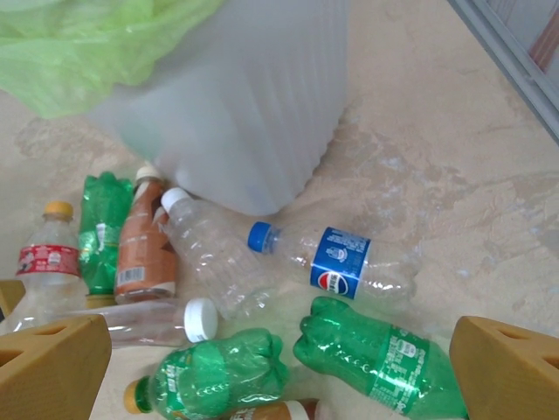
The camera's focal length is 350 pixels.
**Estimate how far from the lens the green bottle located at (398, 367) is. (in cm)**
about 25.2 cm

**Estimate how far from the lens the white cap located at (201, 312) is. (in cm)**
about 31.5 cm

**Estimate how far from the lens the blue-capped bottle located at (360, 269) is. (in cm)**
about 29.0 cm

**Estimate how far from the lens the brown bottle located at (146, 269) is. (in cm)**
about 33.4 cm

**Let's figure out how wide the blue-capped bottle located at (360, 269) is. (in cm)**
about 5.4 cm

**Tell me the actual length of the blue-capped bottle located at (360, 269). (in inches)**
about 6.1 in

